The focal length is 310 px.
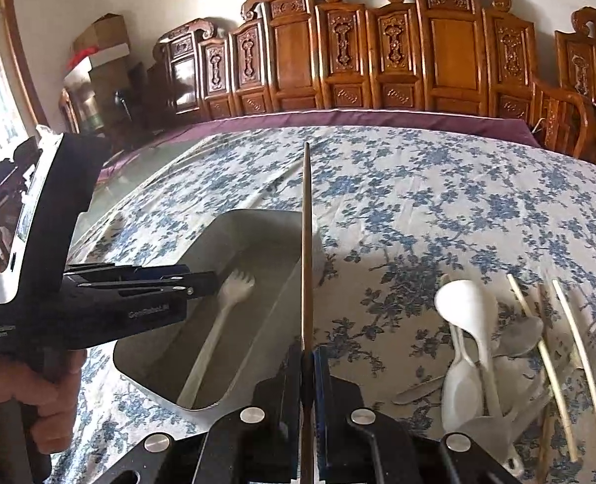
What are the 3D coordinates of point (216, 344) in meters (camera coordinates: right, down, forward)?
(-0.075, 0.091, 0.258)

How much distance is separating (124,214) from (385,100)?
108.3 cm

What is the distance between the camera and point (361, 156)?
0.52 meters

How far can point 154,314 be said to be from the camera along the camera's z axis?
0.14 metres

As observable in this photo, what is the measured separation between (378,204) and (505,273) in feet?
0.60

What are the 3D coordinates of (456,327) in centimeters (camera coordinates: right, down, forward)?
(12.7, 6.6, 21.5)

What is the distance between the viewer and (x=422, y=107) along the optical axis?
3.587 feet

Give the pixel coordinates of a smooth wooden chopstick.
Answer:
(307,244)

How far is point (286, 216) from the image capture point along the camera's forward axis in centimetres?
30.9

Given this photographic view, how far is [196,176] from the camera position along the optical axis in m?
0.60

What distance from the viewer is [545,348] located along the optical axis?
0.572ft

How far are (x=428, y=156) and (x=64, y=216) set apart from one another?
0.52 m

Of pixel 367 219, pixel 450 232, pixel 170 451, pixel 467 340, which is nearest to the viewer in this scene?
pixel 170 451

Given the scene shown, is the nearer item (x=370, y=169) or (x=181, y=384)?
(x=181, y=384)

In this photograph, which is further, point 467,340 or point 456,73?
point 456,73

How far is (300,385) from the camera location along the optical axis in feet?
0.29

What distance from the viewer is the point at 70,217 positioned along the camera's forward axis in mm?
114

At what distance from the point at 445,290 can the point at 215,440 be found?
0.725 feet

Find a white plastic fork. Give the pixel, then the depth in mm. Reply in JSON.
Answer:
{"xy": [214, 328], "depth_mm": 273}
